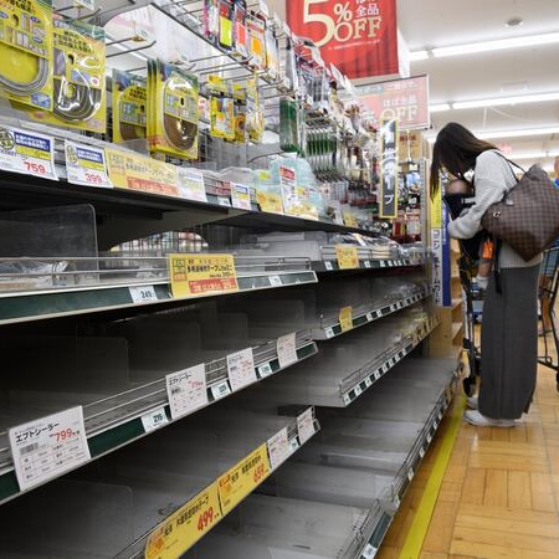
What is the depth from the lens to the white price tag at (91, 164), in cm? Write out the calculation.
Edge pixels: (65, 165), (107, 165)
True size parallel to the image plane ≈ 6.3 cm
Size in pixels = 107 − 65 = 42 px
Focal length ≈ 520 px
Distance from the camera = focal length × true size / size in pixels = 520 × 6.3 / 42 = 78.0 cm
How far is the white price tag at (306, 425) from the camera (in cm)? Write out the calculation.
Edge pixels: (307, 408), (307, 441)
True size parallel to the image plane ≈ 9.1 cm
Size in pixels = 441 − 408 = 33 px
Distance from the camera = focal length × true size / size in pixels = 520 × 9.1 / 33 = 143.4 cm
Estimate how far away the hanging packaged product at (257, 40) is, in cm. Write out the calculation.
Edge pixels: (255, 14), (256, 67)
True size parallel to the image plane ≈ 15.9 cm
Size in pixels = √((256 − 255)² + (67 − 14)²) = 53 px
Distance from the camera = focal length × true size / size in pixels = 520 × 15.9 / 53 = 156.0 cm
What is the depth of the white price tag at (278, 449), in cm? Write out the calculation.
Edge pixels: (286, 428), (272, 470)
True size parallel to the image plane ≈ 11.2 cm
Size in pixels = √((286 − 272)² + (470 − 428)²) = 44 px
Distance from the camera = focal length × true size / size in pixels = 520 × 11.2 / 44 = 132.4 cm
